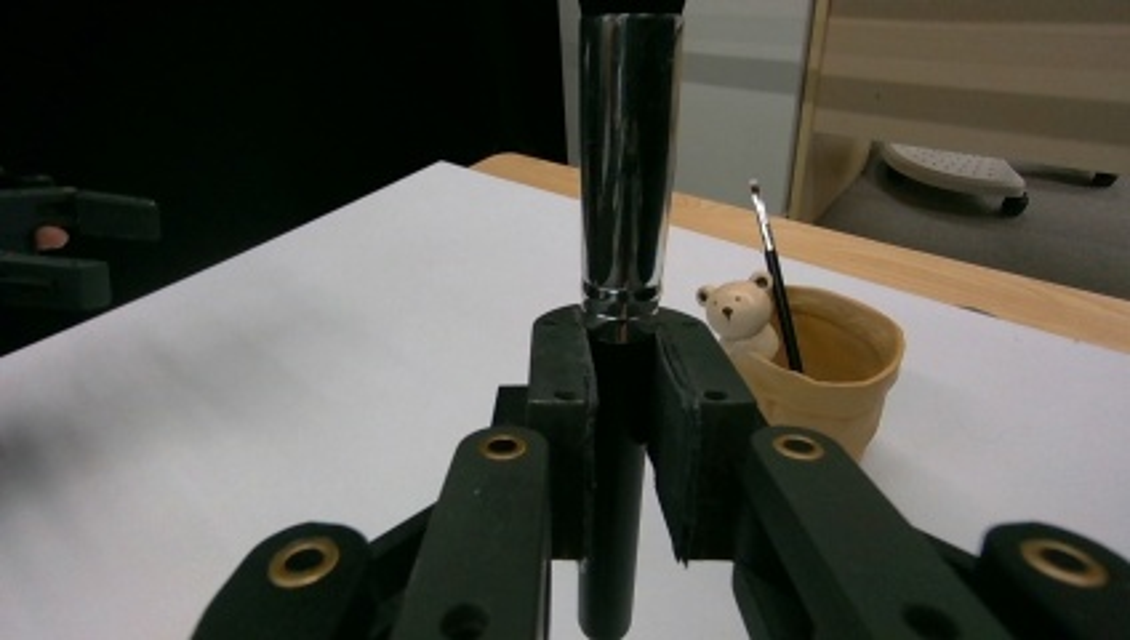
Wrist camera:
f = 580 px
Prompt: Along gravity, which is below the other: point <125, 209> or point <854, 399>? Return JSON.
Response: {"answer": "point <854, 399>"}

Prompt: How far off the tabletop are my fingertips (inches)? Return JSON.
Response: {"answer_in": 6.8}

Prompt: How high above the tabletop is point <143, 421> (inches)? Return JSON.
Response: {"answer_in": 0.0}

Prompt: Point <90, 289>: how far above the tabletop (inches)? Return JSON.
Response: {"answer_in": 4.7}

